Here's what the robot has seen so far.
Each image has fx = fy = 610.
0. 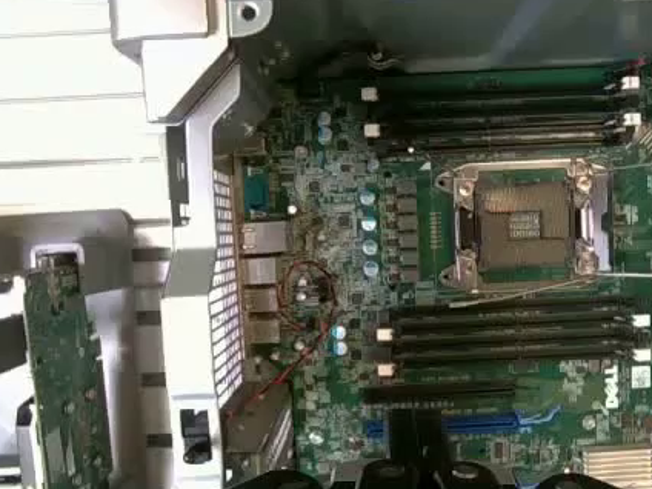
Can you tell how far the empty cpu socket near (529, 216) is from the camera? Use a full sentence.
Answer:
The camera sees the empty cpu socket near (529, 216) at a depth of 0.349 meters.
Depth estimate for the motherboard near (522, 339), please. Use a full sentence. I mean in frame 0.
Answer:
The motherboard near (522, 339) appears at a camera distance of 0.352 meters.
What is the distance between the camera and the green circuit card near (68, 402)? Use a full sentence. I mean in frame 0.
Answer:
The distance between the lens and the green circuit card near (68, 402) is 0.330 meters.
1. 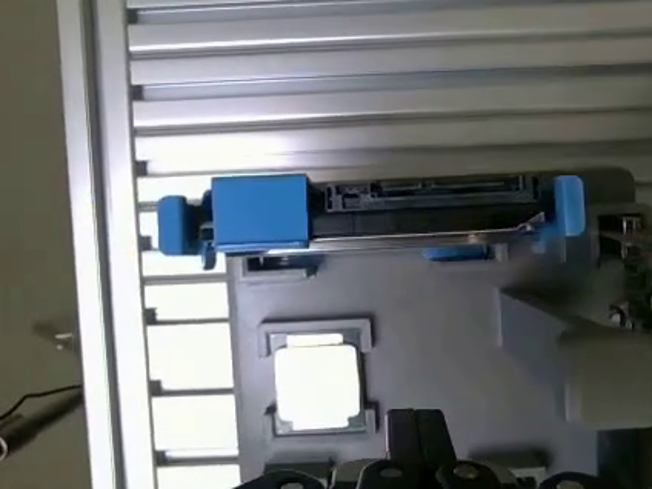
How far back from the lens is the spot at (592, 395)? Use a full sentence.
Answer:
The image puts the spot at (592, 395) at a depth of 0.176 meters.
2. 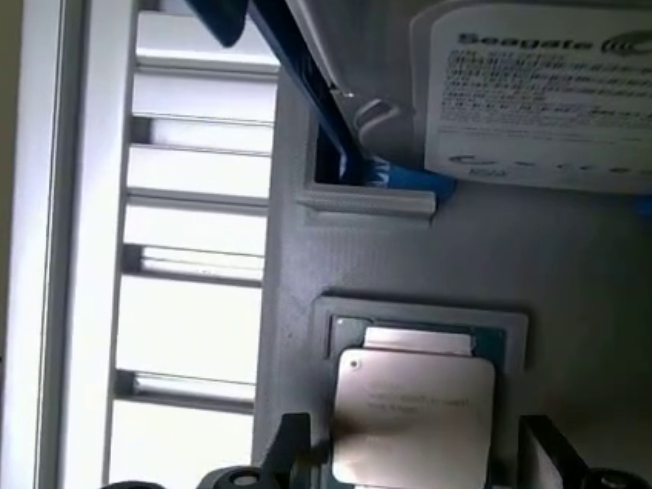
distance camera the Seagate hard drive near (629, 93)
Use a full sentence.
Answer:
Relative to the camera, the Seagate hard drive near (629, 93) sits at a depth of 0.071 meters.
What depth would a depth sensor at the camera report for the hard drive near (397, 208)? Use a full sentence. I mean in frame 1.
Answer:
The distance from the camera to the hard drive near (397, 208) is 0.168 meters.
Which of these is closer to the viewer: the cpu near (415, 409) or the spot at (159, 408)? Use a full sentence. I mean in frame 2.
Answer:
For the cpu near (415, 409) versus the spot at (159, 408), closer to the camera is the cpu near (415, 409).
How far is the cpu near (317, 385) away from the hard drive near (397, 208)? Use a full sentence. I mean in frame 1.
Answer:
As the crow flies, the cpu near (317, 385) to the hard drive near (397, 208) is 0.162 meters.
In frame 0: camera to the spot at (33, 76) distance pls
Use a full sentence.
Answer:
Looking through the camera, the spot at (33, 76) is about 0.387 meters away.
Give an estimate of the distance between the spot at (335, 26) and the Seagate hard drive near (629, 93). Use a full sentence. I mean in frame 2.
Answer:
The spot at (335, 26) and the Seagate hard drive near (629, 93) are 0.037 meters apart.
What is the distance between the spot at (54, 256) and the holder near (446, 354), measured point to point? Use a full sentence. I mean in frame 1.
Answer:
distance from the spot at (54, 256) to the holder near (446, 354) is roughly 1.120 meters
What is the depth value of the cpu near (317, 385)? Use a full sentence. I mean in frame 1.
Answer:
The z-distance from the camera to the cpu near (317, 385) is 0.306 meters.
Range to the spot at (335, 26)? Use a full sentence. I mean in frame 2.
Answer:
From where the picture was taken, the spot at (335, 26) is about 0.063 meters away.
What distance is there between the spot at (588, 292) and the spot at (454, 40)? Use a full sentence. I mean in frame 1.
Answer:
The segment joining the spot at (588, 292) and the spot at (454, 40) has a length of 0.150 meters.
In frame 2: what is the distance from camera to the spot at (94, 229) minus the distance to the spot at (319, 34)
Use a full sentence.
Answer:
The extra depth of the spot at (94, 229) over the spot at (319, 34) is 0.128 meters.
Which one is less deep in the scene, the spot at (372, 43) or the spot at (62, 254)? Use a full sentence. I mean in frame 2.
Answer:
Between the spot at (372, 43) and the spot at (62, 254), the one that comes first in depth is the spot at (372, 43).
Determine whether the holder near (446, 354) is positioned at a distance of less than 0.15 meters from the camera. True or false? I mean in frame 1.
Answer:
False.
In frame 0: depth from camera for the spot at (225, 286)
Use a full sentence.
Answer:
Looking through the camera, the spot at (225, 286) is about 0.261 meters away.
